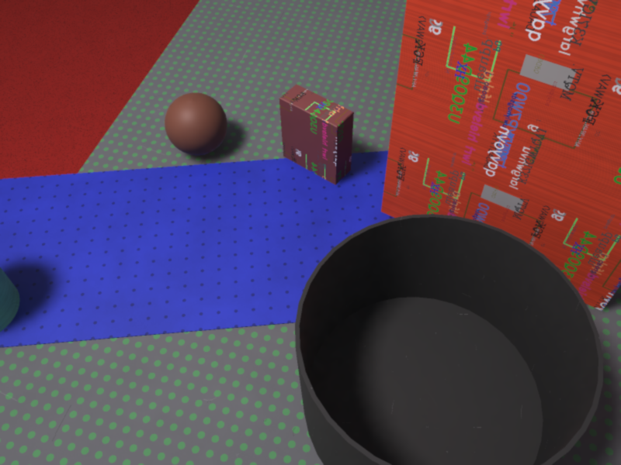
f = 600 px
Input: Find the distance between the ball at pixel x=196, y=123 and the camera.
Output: 61.3 centimeters.
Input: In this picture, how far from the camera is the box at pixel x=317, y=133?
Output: 59.3 centimeters.
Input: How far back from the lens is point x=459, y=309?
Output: 53.2 centimeters.
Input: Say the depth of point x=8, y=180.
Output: 64.4 centimeters.
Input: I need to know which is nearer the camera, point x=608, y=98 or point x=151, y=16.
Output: Point x=608, y=98.
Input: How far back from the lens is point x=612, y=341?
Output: 51.6 centimeters.
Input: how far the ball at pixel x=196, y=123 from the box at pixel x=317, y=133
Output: 12.7 centimeters.
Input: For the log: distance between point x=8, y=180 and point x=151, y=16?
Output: 206.8 centimeters.
